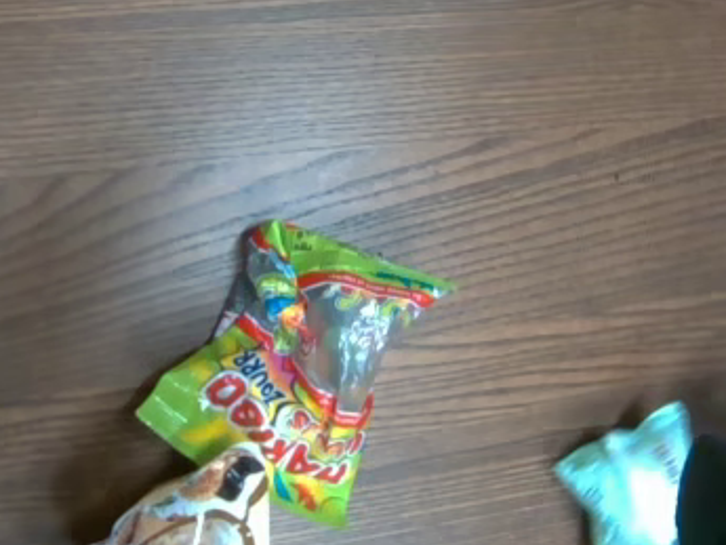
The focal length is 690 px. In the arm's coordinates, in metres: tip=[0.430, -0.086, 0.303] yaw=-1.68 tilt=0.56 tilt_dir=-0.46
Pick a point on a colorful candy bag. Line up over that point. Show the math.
Colorful candy bag: pixel (272, 388)
Spot straight below the gripper: (195, 320)
Error right in the image ≈ 0.039 m
Error up in the image ≈ -0.034 m
Image right, in the arm's axes = (cos(yaw), sin(yaw)) = (cos(-1.68), sin(-1.68)) = (-0.109, -0.994)
Image up, in the arm's axes = (-sin(yaw), cos(yaw)) = (0.994, -0.109)
Move = error right * image right + error up * image up = 0.039 * (-0.109, -0.994) + (-0.034) * (0.994, -0.109) = (-0.038, -0.035) m
Target = tip + move = (0.430, -0.086) + (-0.038, -0.035) = (0.392, -0.121) m
Length of the move = sqrt((-0.038)^2 + (-0.035)^2) = 0.052 m
Lined up already (within 0.02 m)? 0.052 >= 0.02, so no
